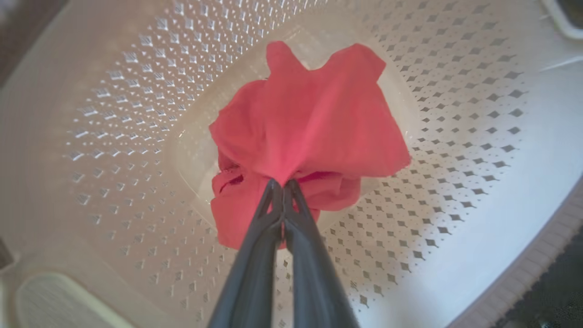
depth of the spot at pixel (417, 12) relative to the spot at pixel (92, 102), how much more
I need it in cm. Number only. 4.6
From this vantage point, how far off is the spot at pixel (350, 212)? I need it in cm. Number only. 25.0
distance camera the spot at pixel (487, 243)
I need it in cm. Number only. 13.6
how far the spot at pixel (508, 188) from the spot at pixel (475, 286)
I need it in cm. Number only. 7.1
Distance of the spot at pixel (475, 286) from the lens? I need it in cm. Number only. 12.5
